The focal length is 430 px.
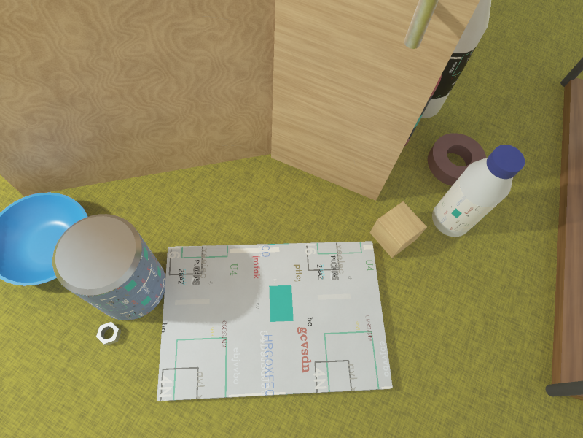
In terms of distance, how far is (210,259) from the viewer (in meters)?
0.473

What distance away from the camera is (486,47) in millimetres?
647

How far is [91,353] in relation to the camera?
17.11 inches

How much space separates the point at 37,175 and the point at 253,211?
0.241 m

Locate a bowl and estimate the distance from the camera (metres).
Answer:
[34, 236], 0.478 metres

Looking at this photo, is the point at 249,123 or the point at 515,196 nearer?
the point at 249,123

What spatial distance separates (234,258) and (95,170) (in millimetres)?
190

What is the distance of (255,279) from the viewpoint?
46.6cm

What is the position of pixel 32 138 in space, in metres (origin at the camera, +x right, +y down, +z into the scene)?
(-0.253, -0.079, 0.420)

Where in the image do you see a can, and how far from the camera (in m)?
(109, 266), 0.360 m

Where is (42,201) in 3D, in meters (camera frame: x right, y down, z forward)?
(-0.276, -0.019, 0.477)

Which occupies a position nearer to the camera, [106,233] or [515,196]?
[106,233]

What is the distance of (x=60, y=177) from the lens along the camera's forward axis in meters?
0.486

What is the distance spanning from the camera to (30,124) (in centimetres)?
40.3

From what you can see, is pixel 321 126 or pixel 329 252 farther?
pixel 329 252

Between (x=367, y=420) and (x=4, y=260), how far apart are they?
409mm

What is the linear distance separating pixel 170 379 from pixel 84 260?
5.76 inches

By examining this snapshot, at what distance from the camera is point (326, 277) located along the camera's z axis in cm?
47.2

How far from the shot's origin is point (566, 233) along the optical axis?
506mm

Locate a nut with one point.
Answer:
(104, 329)

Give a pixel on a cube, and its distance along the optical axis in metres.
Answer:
(397, 229), 0.469 metres
